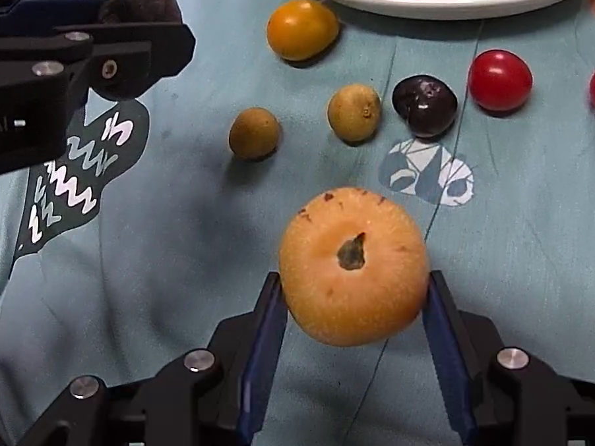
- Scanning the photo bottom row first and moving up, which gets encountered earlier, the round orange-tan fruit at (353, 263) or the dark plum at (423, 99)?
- The round orange-tan fruit.
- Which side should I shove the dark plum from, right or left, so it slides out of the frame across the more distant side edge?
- Right.
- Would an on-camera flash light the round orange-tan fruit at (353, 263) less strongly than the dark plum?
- No.
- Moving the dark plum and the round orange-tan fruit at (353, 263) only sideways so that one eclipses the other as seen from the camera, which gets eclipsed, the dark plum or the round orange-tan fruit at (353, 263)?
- The dark plum.
